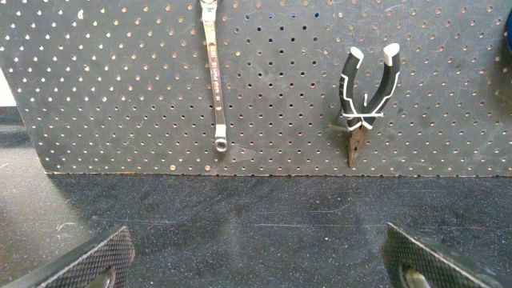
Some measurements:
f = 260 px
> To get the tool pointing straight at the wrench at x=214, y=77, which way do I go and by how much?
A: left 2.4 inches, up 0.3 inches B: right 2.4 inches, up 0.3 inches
A
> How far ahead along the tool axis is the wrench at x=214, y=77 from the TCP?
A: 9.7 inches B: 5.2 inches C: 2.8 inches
A
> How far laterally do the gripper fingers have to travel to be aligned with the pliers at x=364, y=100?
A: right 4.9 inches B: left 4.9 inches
A
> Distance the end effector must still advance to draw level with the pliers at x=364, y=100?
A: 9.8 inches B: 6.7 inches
A
